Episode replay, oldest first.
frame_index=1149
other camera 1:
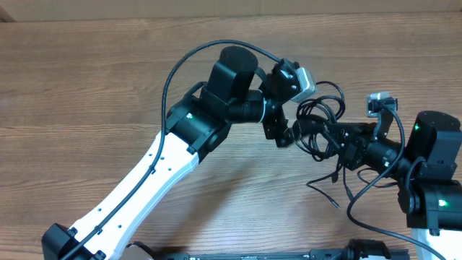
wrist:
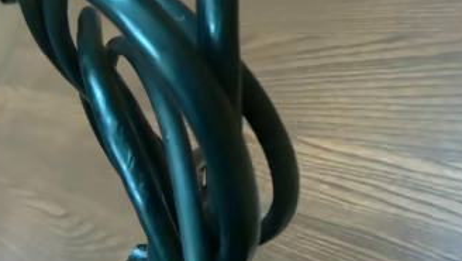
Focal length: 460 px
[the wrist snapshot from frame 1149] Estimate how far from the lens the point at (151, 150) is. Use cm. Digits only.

9.2

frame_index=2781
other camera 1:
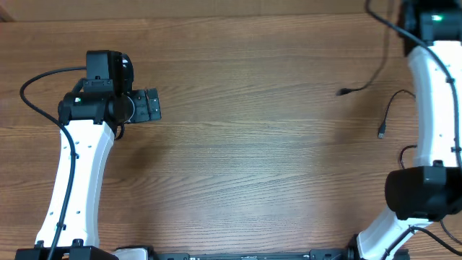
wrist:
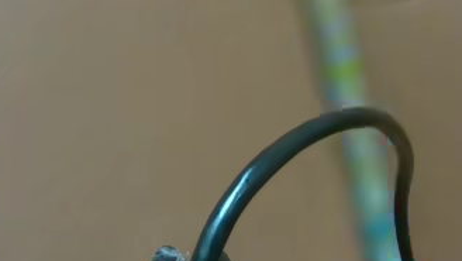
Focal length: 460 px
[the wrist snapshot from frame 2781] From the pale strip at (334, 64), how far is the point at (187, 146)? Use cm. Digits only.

22.3

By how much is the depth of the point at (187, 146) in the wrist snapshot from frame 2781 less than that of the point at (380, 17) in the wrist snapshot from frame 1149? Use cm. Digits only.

8.7

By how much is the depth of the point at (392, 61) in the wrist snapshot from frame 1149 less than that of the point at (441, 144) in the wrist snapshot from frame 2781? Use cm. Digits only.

7.2

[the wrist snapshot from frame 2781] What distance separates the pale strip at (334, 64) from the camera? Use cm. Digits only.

51.9

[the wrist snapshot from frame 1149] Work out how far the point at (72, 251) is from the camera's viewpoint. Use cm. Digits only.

57.1

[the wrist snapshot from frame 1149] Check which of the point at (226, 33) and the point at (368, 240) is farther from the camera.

point at (368, 240)

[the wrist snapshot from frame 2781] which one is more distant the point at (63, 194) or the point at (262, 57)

point at (262, 57)

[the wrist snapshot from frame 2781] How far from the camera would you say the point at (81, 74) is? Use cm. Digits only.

31.0

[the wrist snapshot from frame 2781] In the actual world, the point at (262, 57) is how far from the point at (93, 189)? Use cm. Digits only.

20.2

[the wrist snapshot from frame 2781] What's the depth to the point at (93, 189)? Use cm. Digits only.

32.7

